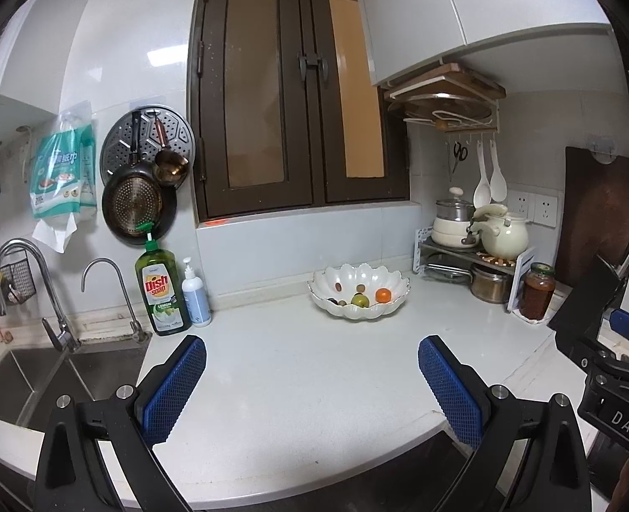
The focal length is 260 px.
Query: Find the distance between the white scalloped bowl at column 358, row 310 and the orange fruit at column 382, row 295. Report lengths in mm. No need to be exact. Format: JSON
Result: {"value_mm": 141}
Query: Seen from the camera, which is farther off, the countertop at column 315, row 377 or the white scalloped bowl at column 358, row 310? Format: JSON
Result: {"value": "white scalloped bowl"}
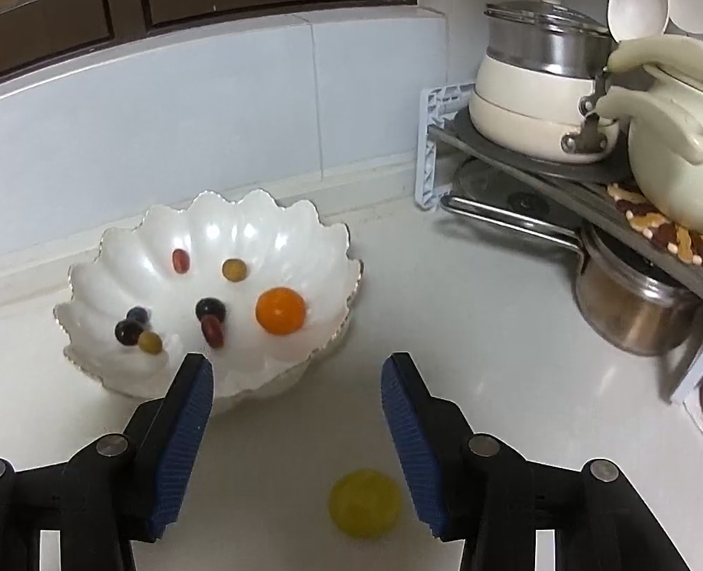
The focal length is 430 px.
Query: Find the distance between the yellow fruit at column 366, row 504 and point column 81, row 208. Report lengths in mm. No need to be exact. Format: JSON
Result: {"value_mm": 426}
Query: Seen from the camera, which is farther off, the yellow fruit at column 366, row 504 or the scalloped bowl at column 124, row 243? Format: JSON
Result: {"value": "scalloped bowl"}
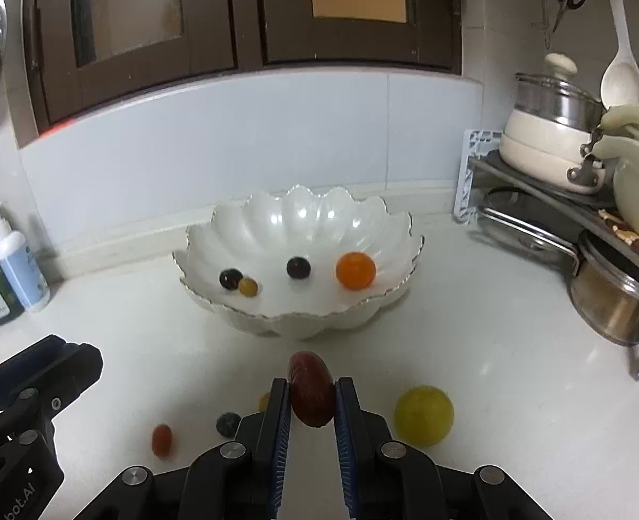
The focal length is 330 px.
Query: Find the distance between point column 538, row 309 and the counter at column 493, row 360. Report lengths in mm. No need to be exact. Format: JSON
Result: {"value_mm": 126}
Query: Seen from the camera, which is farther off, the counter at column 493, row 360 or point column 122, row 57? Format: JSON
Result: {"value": "point column 122, row 57"}
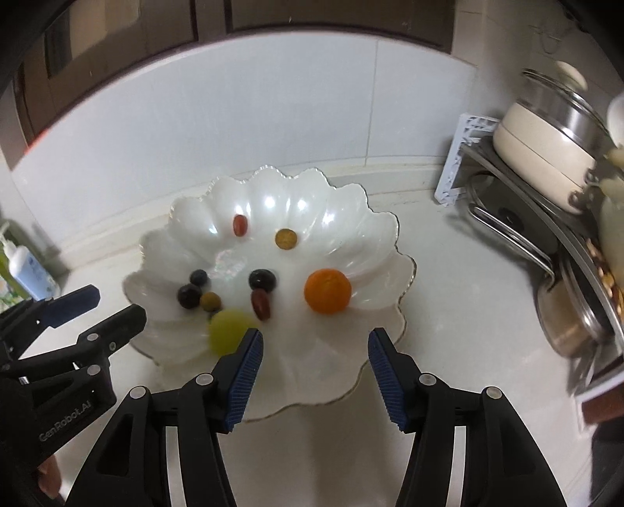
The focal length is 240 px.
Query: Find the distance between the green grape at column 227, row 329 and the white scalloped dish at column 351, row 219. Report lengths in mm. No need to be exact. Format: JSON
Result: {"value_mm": 177}
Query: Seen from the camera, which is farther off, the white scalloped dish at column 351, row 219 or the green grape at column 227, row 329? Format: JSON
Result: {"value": "white scalloped dish"}
